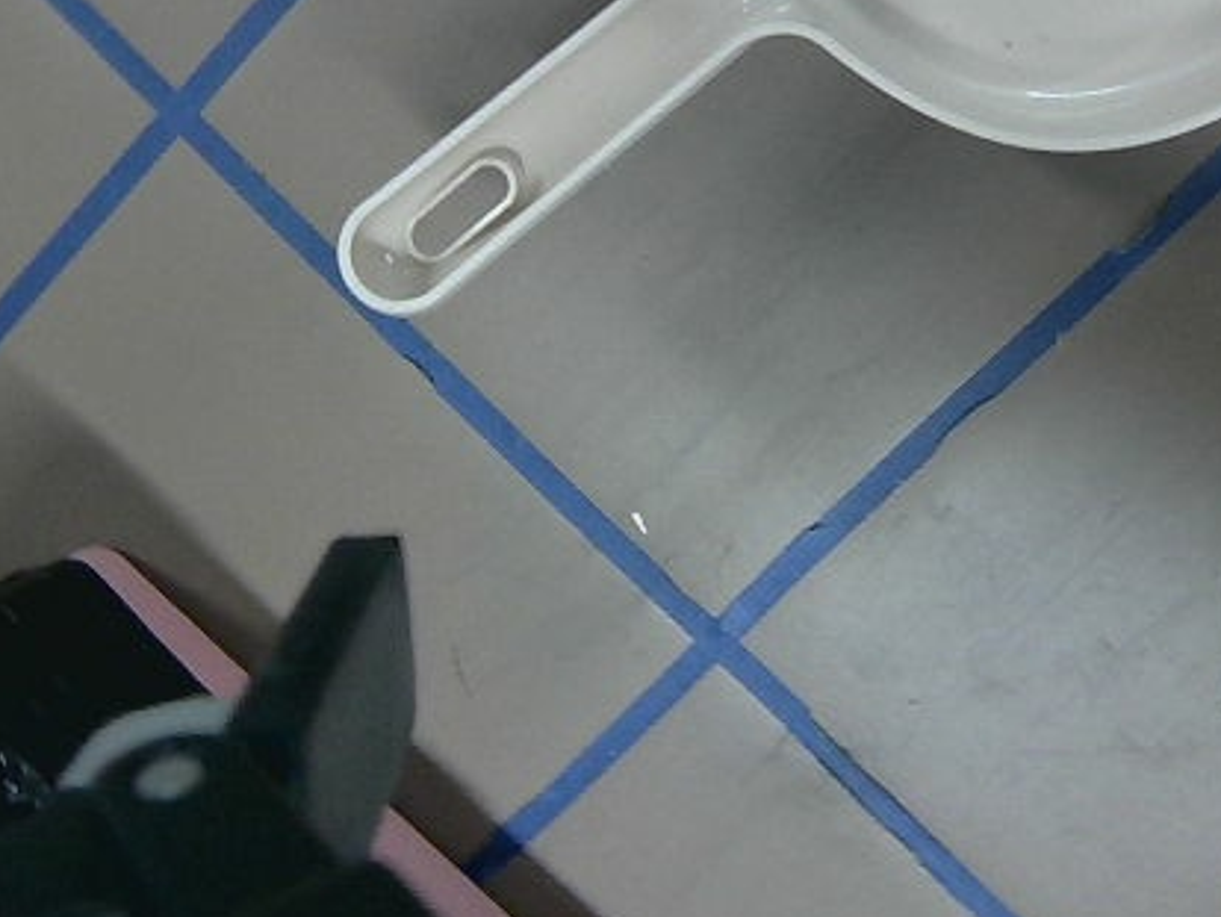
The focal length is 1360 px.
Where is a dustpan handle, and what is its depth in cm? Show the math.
Pixel: (614, 81)
Edge pixels: (518, 81), (592, 173)
Size in the image = √((592 − 518)² + (173 − 81)²) = 118 px
Real size ≈ 3.4 cm
Distance from the camera = focal length × real size ÷ size in the image = 1360 × 3.4 ÷ 118 = 39.2 cm
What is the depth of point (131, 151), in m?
0.433
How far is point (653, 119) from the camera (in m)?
0.390
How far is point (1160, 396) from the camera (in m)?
0.408
